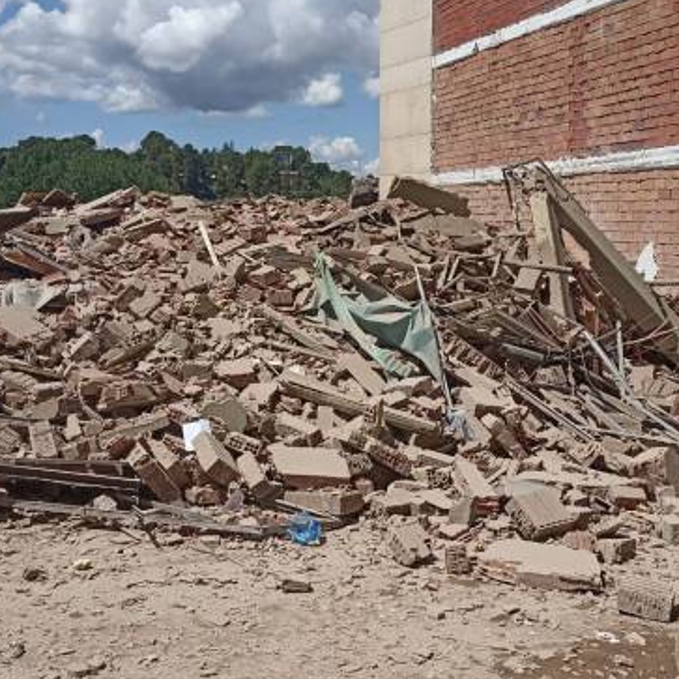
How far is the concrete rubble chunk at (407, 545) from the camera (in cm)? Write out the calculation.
Edge pixels: (387, 545), (431, 545)
True span ≈ 29.8 cm
Span in pixels = 431 − 387 = 44 px
Focal length ≈ 880 px
Distance from the camera = focal length × true span ÷ span in pixels = 880 × 29.8 ÷ 44 = 596.0 cm
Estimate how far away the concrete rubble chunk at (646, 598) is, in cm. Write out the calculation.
Edge pixels: (615, 593), (677, 608)
True span ≈ 36.6 cm
Span in pixels = √((677 − 615)² + (608 − 593)²) = 64 px
Distance from the camera = focal length × true span ÷ span in pixels = 880 × 36.6 ÷ 64 = 503.2 cm
